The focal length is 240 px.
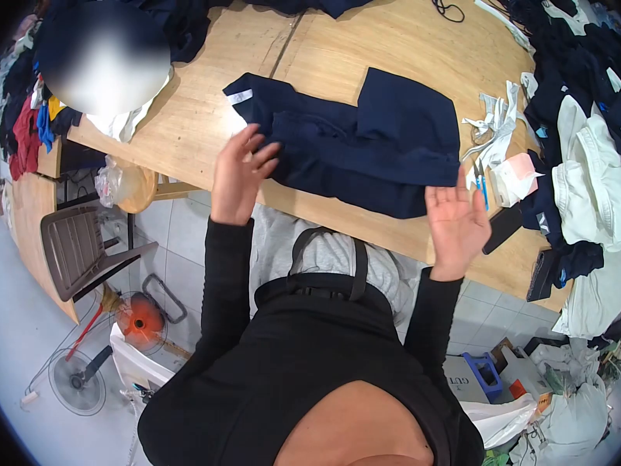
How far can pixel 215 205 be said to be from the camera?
1.018 feet

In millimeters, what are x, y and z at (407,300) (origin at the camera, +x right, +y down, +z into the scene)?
(212, 148, 481)

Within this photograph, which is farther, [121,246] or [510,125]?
[121,246]

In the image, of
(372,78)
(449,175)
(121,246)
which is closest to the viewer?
(449,175)

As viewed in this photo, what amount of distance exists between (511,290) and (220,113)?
2.876 ft

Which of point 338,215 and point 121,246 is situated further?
point 121,246

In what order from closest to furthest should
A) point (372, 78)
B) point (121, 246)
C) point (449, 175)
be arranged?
point (449, 175)
point (372, 78)
point (121, 246)

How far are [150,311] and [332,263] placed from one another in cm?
152.7

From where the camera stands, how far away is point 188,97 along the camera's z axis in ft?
1.360

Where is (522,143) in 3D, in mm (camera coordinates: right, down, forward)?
(521, -224, 381)

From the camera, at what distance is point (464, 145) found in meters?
0.410

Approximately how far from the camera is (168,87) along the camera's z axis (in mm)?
407

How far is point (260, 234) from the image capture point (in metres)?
0.506

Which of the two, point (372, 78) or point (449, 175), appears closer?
point (449, 175)

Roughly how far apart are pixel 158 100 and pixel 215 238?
0.401 metres

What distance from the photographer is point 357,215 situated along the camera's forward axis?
1.535 feet

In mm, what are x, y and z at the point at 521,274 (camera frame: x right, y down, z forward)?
(600, 121, 476)

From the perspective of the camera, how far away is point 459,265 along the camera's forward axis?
0.330 meters

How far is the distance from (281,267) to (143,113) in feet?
1.567

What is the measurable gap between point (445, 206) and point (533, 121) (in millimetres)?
408

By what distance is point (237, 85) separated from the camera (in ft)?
1.283

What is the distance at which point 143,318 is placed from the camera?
117.0 centimetres

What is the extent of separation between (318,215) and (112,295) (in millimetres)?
2379
